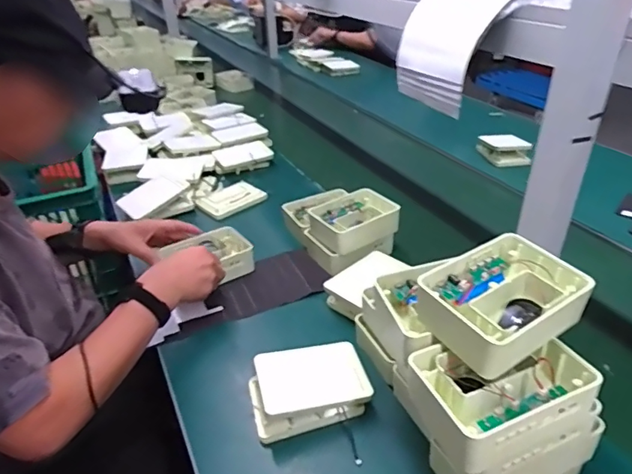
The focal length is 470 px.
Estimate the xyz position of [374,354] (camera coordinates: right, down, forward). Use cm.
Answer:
(8.3, 16.7, 66.1)

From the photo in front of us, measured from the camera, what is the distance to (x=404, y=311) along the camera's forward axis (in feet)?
1.752

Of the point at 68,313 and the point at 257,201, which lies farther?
the point at 257,201

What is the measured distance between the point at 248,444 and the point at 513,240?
1.309 ft

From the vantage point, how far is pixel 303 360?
625 millimetres

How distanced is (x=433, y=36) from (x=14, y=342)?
621 mm

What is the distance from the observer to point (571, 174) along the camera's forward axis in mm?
475

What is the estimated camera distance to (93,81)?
2.037 feet

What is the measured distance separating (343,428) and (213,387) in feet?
0.626

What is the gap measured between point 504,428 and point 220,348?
45.8 centimetres

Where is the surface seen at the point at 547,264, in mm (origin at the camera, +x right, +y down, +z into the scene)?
(239, 29, 469)

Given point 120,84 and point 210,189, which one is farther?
point 210,189

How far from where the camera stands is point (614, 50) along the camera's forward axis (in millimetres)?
410

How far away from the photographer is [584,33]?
406mm

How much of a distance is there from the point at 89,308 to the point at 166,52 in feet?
4.670

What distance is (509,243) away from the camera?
0.498 metres

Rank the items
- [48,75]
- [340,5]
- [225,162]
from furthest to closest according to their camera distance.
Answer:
[225,162]
[340,5]
[48,75]

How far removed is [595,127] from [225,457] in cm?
54.9

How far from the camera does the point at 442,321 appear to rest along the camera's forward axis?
1.426 ft

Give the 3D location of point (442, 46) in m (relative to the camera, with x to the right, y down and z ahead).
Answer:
(0.167, -0.251, 0.610)

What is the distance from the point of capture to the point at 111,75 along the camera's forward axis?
0.636 metres

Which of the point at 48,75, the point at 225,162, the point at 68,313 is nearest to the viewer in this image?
the point at 48,75
